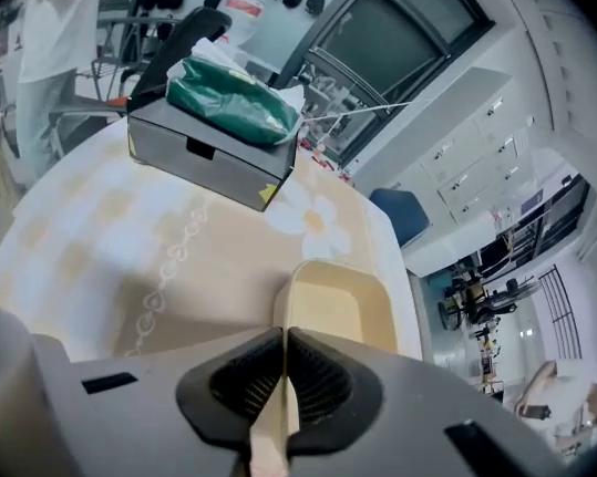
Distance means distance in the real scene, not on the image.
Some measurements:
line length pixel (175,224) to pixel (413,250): 82 inches.
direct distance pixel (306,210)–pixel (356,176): 56 inches.
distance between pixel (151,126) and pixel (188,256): 6 inches.
